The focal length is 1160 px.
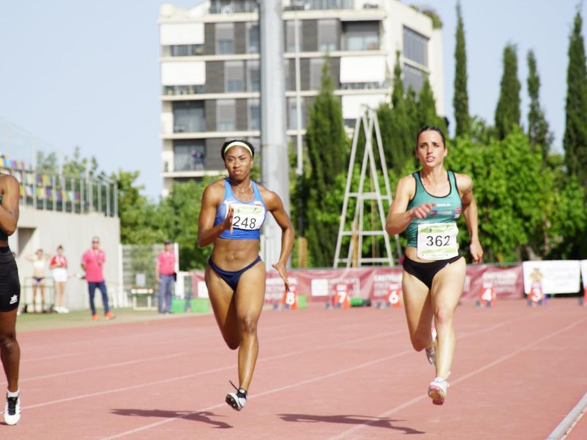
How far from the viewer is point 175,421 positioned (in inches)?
362

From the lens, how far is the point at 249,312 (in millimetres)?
9002

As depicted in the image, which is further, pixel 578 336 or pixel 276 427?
pixel 578 336

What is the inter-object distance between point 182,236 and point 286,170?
34.4 metres

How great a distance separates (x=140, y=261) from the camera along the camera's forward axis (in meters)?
41.1

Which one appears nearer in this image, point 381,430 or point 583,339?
point 381,430

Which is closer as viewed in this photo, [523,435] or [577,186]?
[523,435]

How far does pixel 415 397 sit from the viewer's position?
1084 centimetres

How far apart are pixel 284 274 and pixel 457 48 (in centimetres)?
6654

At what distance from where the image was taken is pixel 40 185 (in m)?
38.9

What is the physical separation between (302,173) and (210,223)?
58862 mm

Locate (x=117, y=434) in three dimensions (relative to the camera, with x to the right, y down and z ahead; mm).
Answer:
(-1277, 1554, 8385)

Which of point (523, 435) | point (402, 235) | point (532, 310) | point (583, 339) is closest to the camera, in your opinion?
point (523, 435)

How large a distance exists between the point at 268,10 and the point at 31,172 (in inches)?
408

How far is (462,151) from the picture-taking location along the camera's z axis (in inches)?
2221

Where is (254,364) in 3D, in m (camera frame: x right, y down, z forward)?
(-0.30, 1.10, 8.87)

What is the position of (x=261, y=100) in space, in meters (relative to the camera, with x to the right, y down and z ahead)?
(-1.17, -4.44, 42.98)

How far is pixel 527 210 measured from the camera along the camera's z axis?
55320 mm

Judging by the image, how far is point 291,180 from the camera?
248 feet

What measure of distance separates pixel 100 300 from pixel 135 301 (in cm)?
382

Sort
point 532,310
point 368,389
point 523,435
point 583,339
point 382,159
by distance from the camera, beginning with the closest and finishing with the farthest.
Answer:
1. point 523,435
2. point 368,389
3. point 583,339
4. point 532,310
5. point 382,159

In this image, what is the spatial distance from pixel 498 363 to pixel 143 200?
5926 centimetres

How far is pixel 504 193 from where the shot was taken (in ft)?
179
